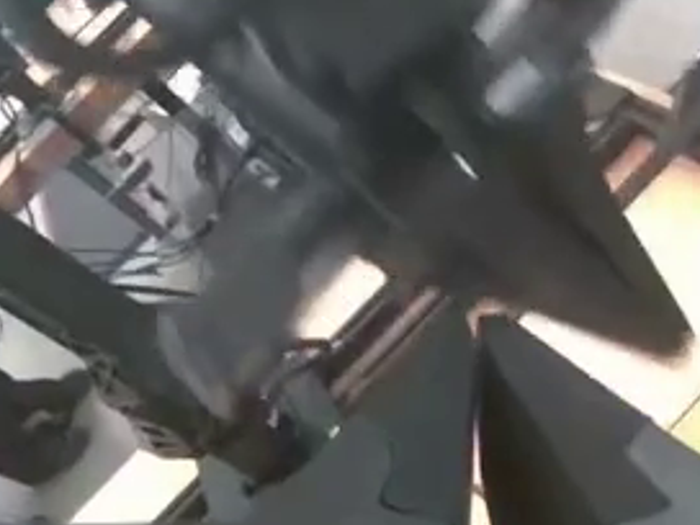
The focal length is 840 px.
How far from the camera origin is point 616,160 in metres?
0.602

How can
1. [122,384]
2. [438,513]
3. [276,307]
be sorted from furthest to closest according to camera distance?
[122,384], [276,307], [438,513]

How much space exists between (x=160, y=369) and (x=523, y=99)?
395 mm

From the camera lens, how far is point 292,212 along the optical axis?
0.209 m

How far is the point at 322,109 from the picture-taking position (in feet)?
0.663

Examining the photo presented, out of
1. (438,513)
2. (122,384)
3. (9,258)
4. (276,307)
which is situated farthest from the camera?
(122,384)

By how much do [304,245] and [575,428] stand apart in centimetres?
13.8

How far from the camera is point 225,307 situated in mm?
194

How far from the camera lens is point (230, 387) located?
7.68 inches

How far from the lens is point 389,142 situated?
8.11 inches

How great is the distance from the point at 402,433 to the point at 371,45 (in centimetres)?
12.0

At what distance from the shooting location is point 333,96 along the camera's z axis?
0.197 meters

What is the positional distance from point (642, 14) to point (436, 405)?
2.304 m

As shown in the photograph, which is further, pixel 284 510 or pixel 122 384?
pixel 122 384

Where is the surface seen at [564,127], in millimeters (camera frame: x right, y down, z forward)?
(59, -37, 223)

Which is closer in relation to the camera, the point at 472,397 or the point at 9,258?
the point at 472,397

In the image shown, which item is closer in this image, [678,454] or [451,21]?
[678,454]

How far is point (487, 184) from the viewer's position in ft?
0.708

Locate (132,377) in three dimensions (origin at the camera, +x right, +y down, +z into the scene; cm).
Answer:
(-13.7, 7.2, 54.1)

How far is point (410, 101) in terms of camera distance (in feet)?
0.637

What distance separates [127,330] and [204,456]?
16.8cm

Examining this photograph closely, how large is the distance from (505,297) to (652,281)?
4.1 cm

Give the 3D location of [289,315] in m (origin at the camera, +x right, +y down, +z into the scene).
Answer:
(-0.014, 0.012, 0.201)
